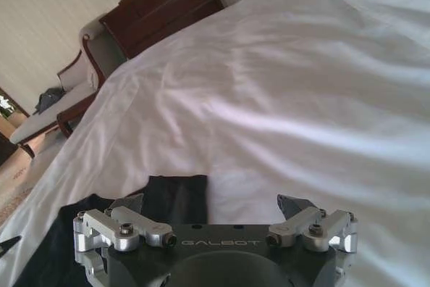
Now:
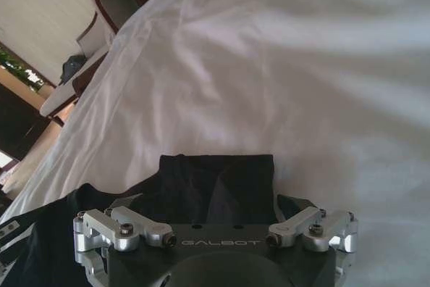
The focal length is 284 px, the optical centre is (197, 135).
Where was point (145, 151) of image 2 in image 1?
[136, 174]
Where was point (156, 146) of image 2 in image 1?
[144, 171]
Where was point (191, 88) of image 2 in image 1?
[168, 137]
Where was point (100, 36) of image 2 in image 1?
[81, 74]
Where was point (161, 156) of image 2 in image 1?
[150, 176]
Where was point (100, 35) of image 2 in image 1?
[82, 73]
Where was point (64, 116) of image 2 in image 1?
[33, 144]
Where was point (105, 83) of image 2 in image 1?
[98, 124]
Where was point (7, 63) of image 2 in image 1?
out of view
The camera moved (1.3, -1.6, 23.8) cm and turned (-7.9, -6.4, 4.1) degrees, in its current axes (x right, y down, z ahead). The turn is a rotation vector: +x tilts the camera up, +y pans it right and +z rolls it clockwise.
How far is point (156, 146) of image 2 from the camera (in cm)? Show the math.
Same point in image 1: (144, 171)
Lens distortion: small
Corrected for the turn = (144, 171) rotated by (7.9, 6.4, -4.1) degrees = (178, 134)
Parallax in x = 178 - 156 = 22 px
Pixels from centre = 178 - 197 = -19 px
Depth = (focal length * move right - pixels from centre * move ahead) / parallax = (284 * 1.3 - (-19) * 23.8) / 22 = (369.2 - (-452.2)) / 22 = 821.4 / 22 = 37.3 cm
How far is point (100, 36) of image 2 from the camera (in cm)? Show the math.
Same point in image 1: (81, 74)
Lens distortion: small
Corrected for the turn = (81, 74) rotated by (7.9, 6.4, -4.1) degrees = (108, 42)
Parallax in x = 108 - 100 = 8 px, too small to triangulate
Estimated depth ≈ 340.9 cm
